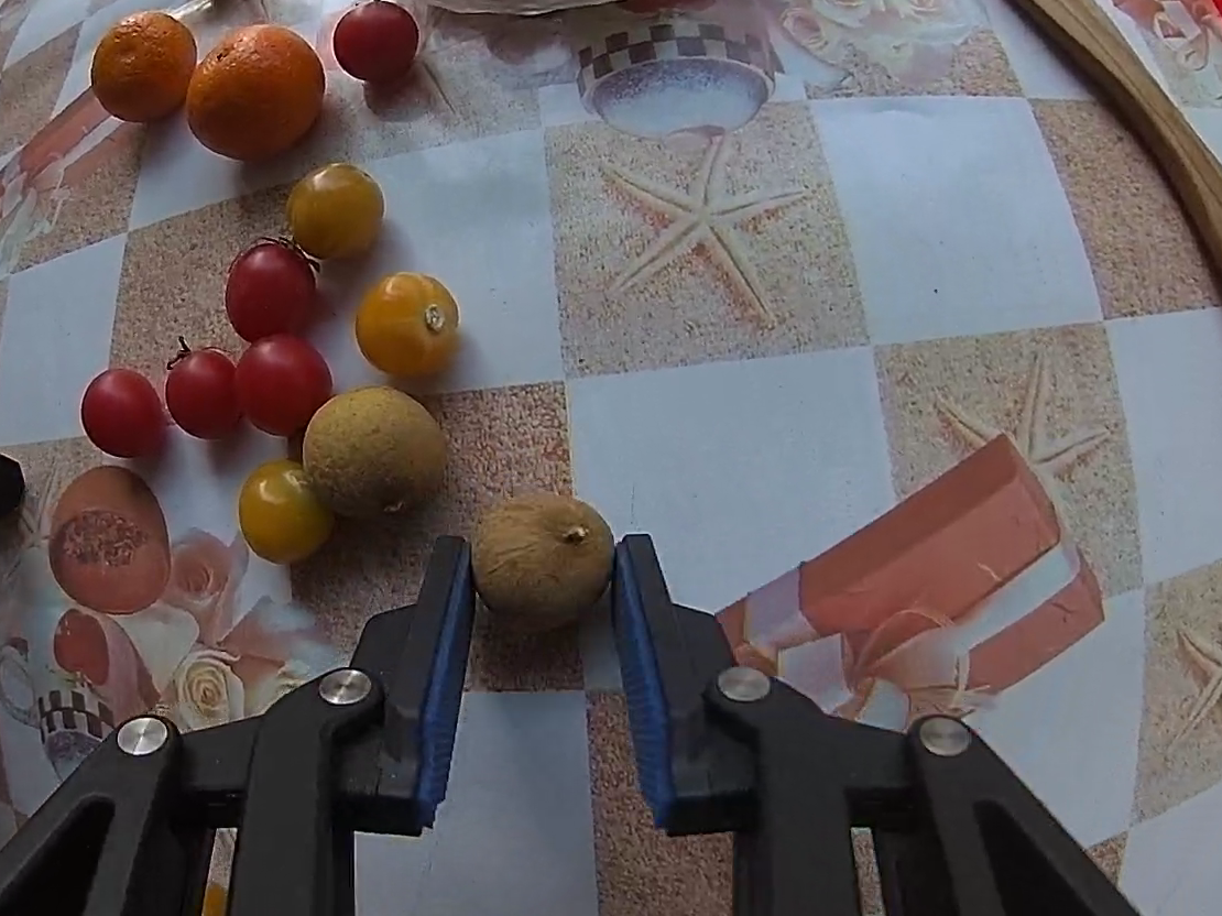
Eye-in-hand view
Question: After mirroring the image top-to-bottom, which would appear higher, the orange-yellow tomato at (x=405, y=325) or the brown fruit at (x=541, y=553)?
a: the orange-yellow tomato b: the brown fruit
Answer: b: the brown fruit

Question: Going by the picture, should the orange-yellow tomato at (x=405, y=325) be shifted left or right to make it less off-centre?
a: right b: left
Answer: a: right

